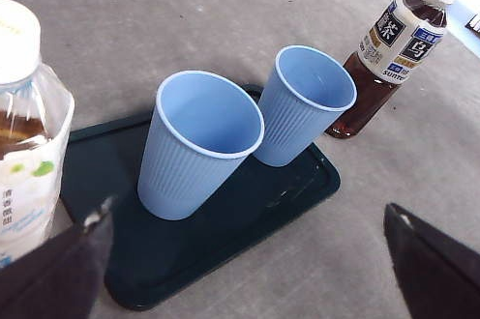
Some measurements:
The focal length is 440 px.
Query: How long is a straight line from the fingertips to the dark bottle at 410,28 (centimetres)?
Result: Estimated at 36.6 cm.
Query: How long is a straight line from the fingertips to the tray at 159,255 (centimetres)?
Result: Estimated at 25.2 cm.
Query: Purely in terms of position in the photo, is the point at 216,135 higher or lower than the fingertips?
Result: The point at 216,135 is higher in the photo.
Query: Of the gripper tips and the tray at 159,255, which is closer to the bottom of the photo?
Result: The tray at 159,255 is nearer the bottom of the photo than the gripper tips.
